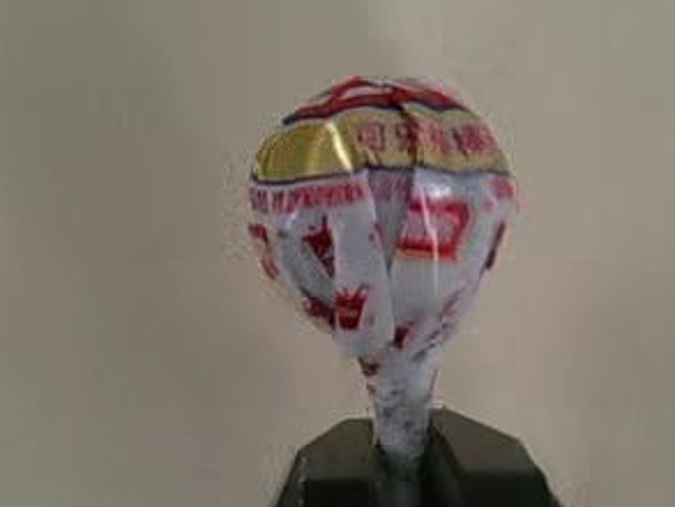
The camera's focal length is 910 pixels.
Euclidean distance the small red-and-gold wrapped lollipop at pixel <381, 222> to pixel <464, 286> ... 1.0 centimetres
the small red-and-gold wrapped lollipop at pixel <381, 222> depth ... 8.0 centimetres
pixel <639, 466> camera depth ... 11.2 centimetres
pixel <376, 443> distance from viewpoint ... 8.6 centimetres
